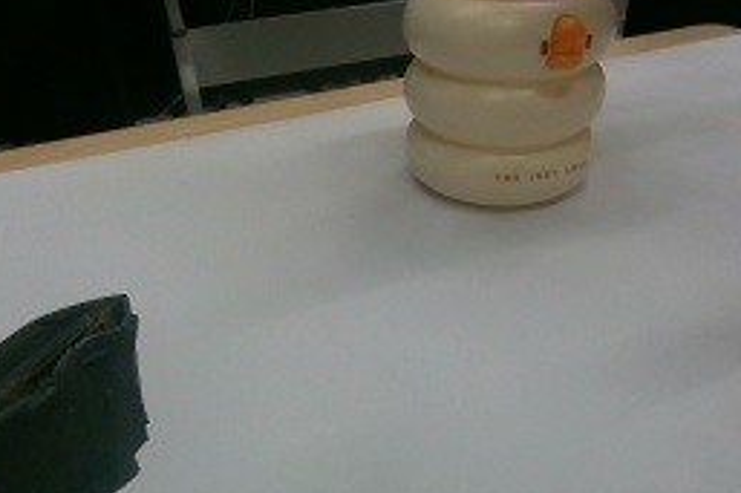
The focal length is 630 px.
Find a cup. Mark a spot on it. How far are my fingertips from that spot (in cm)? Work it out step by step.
Where the fingertips would meet: pixel (442, 342), depth ≈ 11.4 cm
Cup: pixel (506, 79), depth ≈ 28.3 cm
Forward = object depth − fingertip depth = 28.3 − 11.4 = 16.9 cm
Right of the fingertips ≈ 4.3 cm
Down from the fingertips ≈ -10.8 cm
Straight-line distance = √(forward² + right² + down²) = √(16.9² + 4.3² + (-10.8)²) = 20.5 cm
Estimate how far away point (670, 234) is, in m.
0.30
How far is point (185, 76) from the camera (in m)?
1.62
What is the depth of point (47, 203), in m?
0.35
